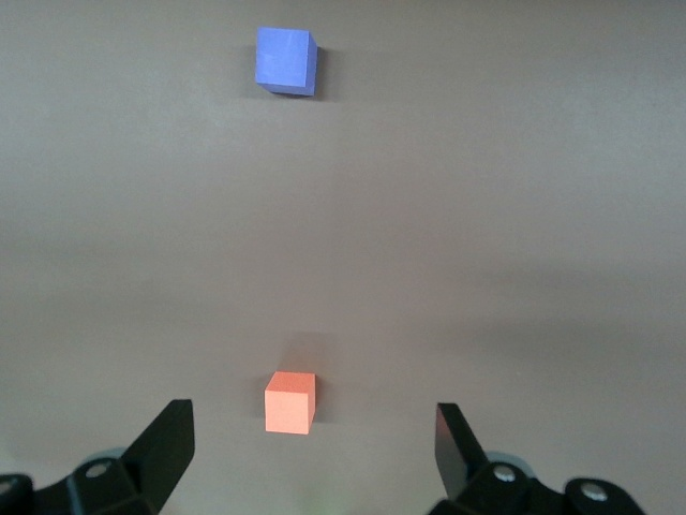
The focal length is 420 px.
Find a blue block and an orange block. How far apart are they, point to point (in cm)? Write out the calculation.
Blue block: at (286, 50), depth: about 47.2 cm
Orange block: at (289, 394), depth: about 56.7 cm
Gap in the image plane: about 42.3 cm
Depth gap = 56.7 - 47.2 = 9.5 cm
Straight-line distance = sqrt(gap in the image plane^2 + depth gap^2) = sqrt(42.3^2 + 9.5^2) = 43.4 cm
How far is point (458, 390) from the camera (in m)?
0.605
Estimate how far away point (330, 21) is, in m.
0.515
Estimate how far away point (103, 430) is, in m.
0.672
